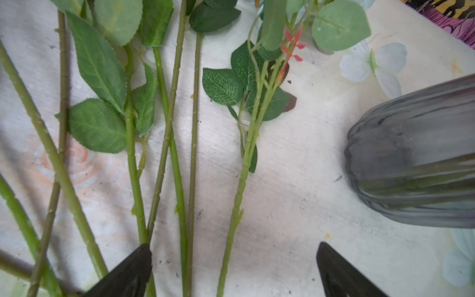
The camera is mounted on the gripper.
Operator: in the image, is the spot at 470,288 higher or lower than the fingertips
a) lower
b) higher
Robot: a) lower
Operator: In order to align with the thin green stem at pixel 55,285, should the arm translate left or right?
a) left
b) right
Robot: a) left
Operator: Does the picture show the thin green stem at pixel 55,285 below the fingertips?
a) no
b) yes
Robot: b) yes
